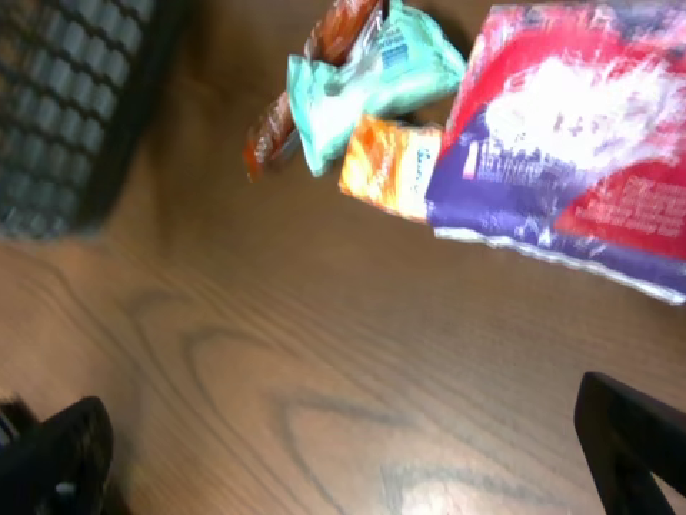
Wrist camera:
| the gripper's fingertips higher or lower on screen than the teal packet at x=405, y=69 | lower |
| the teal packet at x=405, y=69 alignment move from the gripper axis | 5 centimetres right, then 6 centimetres up |
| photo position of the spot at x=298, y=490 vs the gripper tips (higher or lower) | lower |
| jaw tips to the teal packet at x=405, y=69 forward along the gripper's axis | 24 centimetres |
